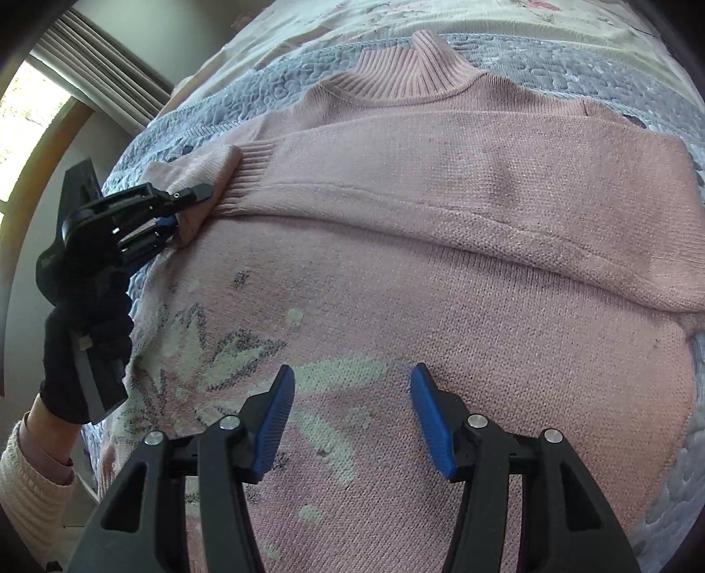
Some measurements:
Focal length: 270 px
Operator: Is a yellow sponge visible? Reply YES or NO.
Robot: NO.
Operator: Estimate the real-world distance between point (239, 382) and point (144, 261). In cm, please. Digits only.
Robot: 18.6
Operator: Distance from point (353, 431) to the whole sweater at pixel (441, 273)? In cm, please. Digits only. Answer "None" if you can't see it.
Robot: 9.0
